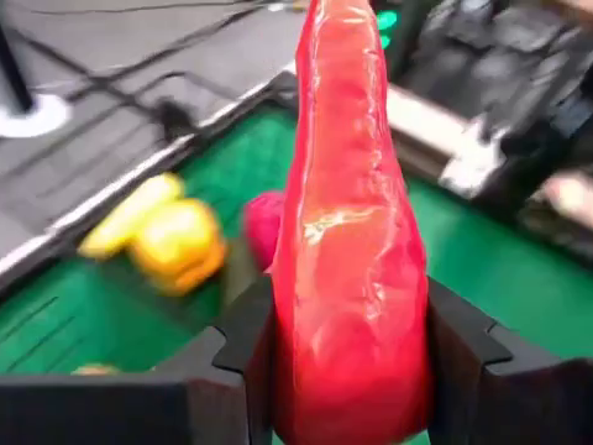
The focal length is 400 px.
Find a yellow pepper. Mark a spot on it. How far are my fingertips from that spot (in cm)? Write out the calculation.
Where the fingertips would meet: at (342, 296), depth ≈ 11.0 cm
Yellow pepper: at (177, 245), depth ≈ 35.7 cm
Forward = object depth − fingertip depth = 35.7 − 11.0 = 24.7 cm
Right of the fingertips ≈ -12.4 cm
Down from the fingertips ≈ -0.2 cm
Total distance = √(forward² + right² + down²) = √(24.7² + (-12.4)² + (-0.2)²) = 27.6 cm
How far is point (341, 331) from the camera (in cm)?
7.5
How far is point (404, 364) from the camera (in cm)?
7.6
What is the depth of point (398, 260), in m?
0.083
